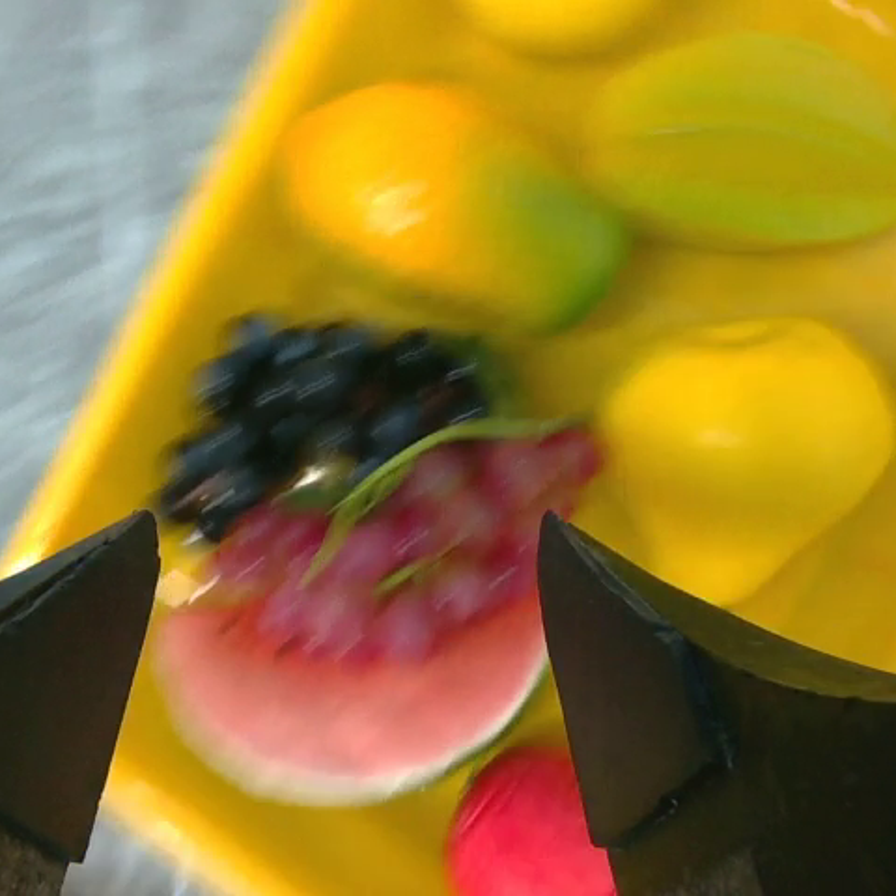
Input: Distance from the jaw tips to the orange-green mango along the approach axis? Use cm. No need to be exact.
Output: About 11 cm
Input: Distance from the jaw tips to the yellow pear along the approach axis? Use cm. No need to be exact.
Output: About 5 cm
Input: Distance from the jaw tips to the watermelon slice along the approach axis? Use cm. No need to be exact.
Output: About 1 cm
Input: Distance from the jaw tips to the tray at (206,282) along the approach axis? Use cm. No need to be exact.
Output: About 11 cm
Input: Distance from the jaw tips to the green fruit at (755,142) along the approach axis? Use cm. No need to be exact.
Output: About 12 cm
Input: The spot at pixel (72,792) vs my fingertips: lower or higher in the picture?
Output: Lower
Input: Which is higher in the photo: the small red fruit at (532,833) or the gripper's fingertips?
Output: The gripper's fingertips
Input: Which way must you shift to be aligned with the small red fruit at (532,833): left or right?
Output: Right
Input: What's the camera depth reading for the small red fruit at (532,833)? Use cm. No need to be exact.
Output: About 21 cm
